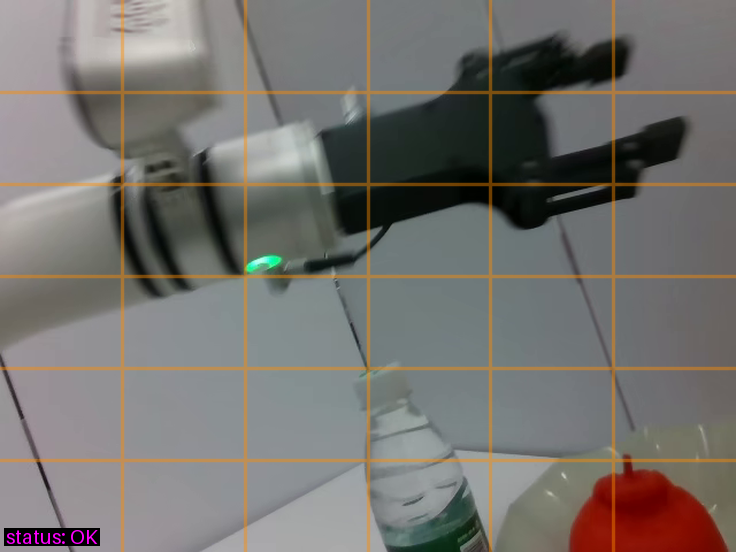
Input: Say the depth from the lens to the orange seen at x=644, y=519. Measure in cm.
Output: 39.6 centimetres
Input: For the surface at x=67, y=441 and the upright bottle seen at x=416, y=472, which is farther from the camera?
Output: the surface at x=67, y=441
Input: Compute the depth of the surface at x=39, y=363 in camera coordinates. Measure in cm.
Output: 76.5 centimetres
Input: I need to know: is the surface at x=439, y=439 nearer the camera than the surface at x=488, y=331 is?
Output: yes
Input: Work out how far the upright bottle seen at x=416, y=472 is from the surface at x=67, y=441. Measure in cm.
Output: 51.6 centimetres
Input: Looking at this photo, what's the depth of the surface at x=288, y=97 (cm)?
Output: 91.1 centimetres
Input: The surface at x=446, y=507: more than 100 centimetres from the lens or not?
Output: no
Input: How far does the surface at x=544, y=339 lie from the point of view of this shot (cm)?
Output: 66.4 centimetres
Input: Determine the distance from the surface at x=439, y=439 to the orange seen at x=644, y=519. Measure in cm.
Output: 12.2 centimetres
